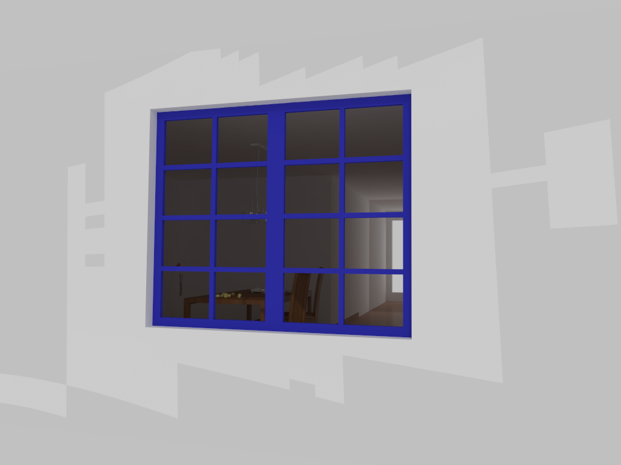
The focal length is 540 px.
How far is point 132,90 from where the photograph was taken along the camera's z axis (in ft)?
11.8

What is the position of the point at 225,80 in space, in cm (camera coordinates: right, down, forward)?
(-54, -96, 341)

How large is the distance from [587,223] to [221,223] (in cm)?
689

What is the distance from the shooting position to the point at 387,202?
41.5ft

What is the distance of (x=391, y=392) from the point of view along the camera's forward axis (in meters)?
3.04

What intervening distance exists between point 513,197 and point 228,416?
2.11m

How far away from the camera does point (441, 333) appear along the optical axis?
9.78ft

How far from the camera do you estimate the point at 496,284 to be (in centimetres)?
292

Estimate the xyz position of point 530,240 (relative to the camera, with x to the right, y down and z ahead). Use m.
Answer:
(1.18, 0.04, 2.88)

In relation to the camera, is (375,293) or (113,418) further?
(375,293)

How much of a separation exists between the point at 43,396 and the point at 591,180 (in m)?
3.67

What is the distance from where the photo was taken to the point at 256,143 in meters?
6.24

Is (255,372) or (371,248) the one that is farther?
(371,248)

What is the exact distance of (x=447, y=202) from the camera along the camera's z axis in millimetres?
3006

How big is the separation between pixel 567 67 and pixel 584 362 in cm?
156

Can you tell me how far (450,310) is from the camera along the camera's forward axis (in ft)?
9.76

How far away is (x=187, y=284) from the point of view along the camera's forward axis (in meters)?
9.15

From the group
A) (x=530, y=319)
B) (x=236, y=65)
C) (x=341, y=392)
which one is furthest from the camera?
(x=236, y=65)

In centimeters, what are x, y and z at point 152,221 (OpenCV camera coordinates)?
(-105, -7, 357)

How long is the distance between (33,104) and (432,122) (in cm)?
277

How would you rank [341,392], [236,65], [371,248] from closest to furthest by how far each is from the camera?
[341,392] → [236,65] → [371,248]

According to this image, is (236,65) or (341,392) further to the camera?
(236,65)

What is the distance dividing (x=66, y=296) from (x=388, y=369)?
7.25 feet
